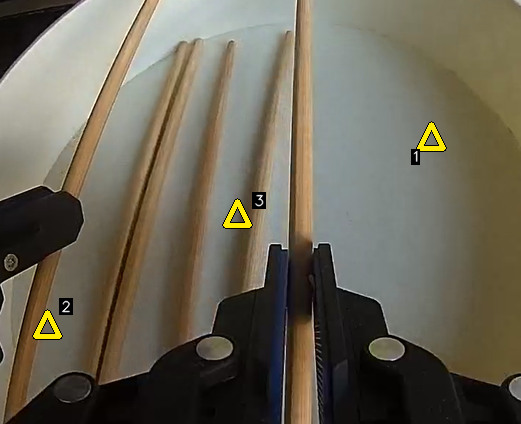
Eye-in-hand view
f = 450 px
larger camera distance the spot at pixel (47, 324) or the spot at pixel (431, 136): The spot at pixel (47, 324)
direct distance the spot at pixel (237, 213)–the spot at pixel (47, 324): 12 cm
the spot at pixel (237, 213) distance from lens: 19 cm
